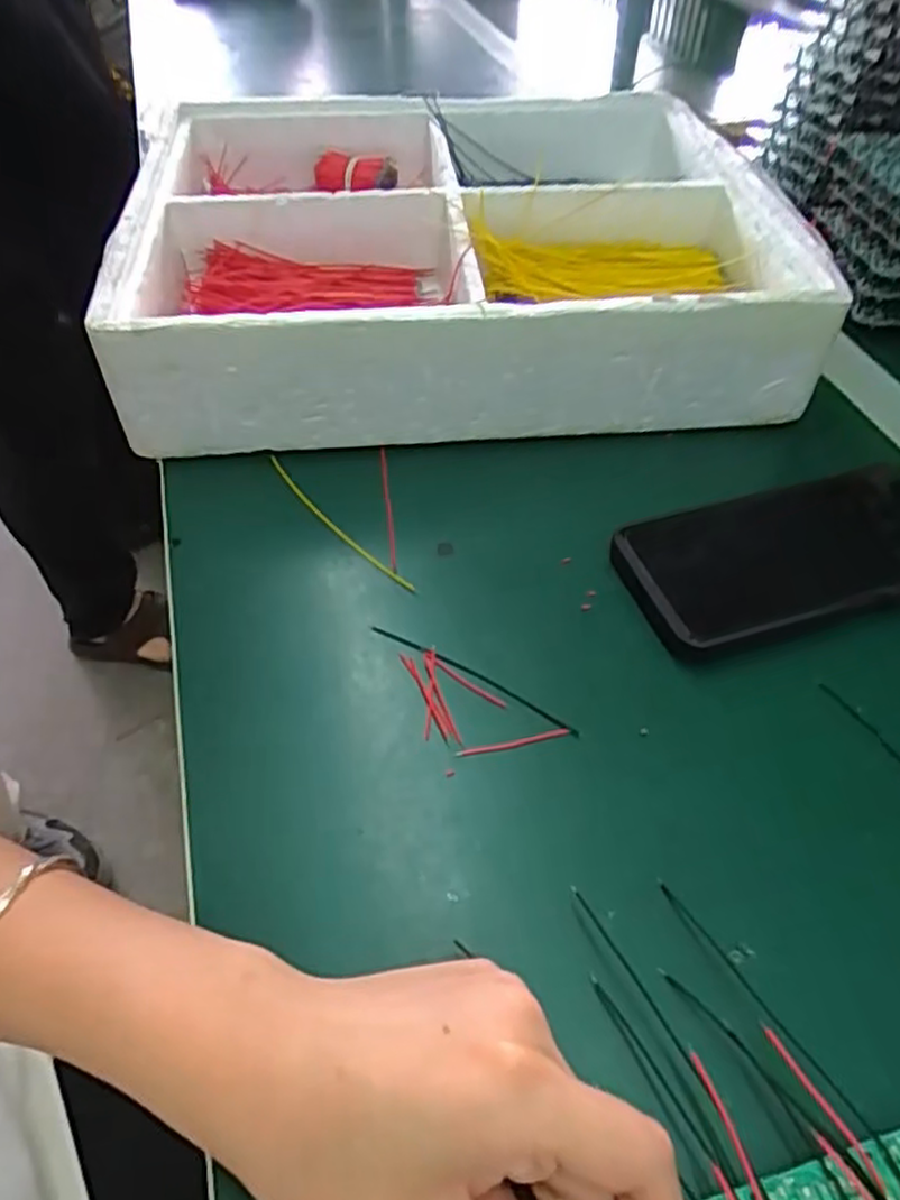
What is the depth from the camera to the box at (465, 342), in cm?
52.1
